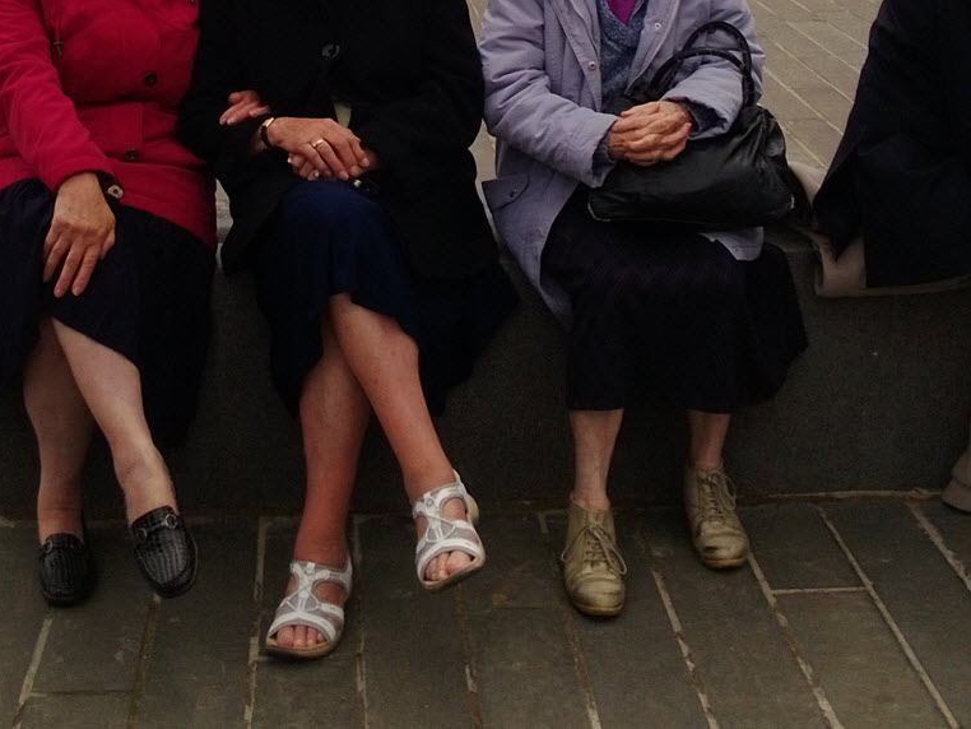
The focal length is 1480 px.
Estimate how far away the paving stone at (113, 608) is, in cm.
292.4
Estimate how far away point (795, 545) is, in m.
3.19
